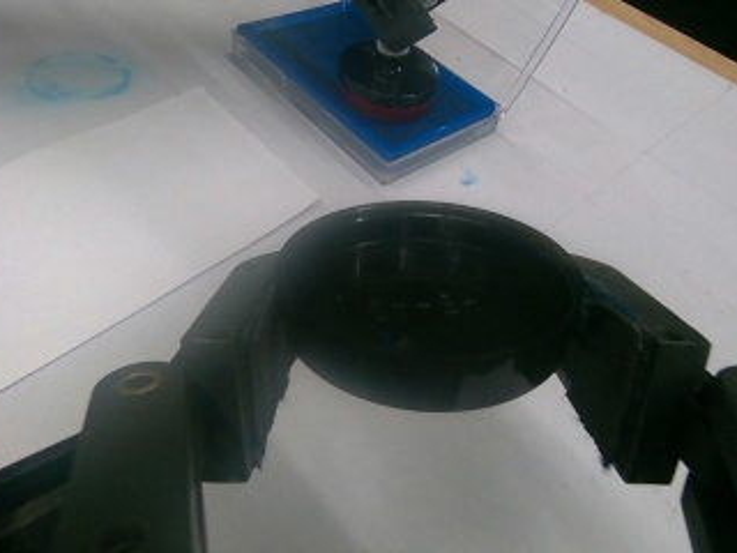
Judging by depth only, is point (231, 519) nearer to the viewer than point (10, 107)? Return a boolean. True
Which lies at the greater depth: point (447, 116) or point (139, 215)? Point (447, 116)
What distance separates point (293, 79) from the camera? 26.6cm
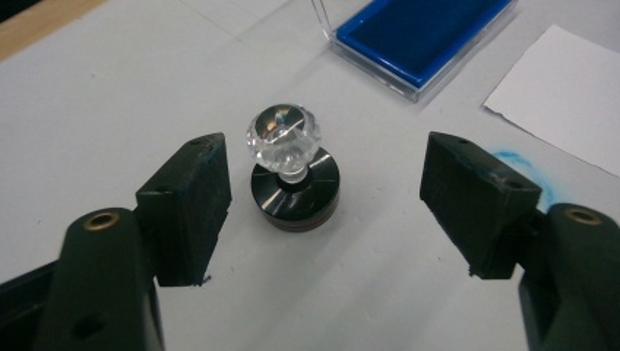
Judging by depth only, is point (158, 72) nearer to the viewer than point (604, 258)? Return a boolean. False
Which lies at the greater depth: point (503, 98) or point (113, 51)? Point (113, 51)
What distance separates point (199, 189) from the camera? 8.4cm
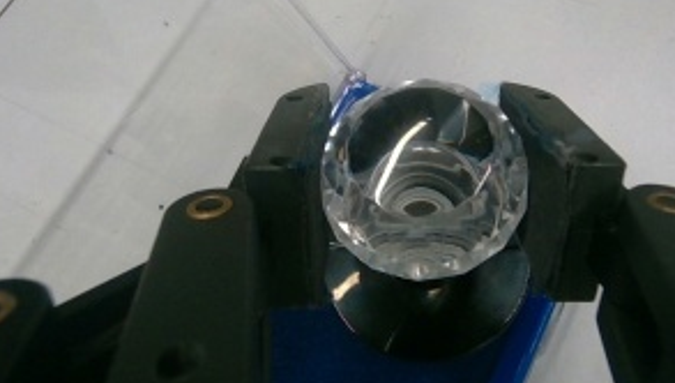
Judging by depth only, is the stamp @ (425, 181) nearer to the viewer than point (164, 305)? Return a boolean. False
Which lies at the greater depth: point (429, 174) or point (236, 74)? Point (236, 74)
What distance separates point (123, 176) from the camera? 18.2cm
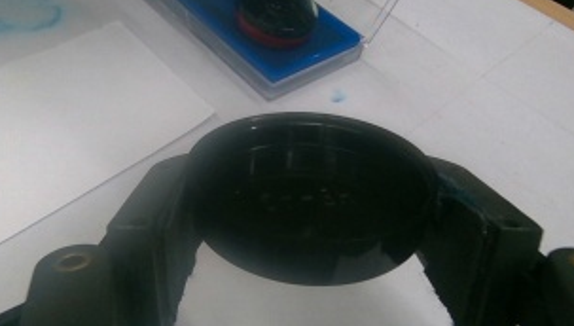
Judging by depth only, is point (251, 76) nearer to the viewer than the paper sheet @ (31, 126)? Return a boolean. False
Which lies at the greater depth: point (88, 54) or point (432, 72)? Point (432, 72)
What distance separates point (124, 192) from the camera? 18.9cm
